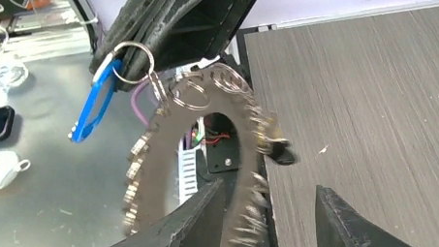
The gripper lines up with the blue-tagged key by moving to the left.
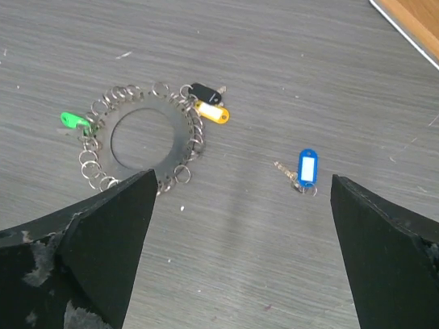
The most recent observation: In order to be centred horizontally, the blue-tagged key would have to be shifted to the left.
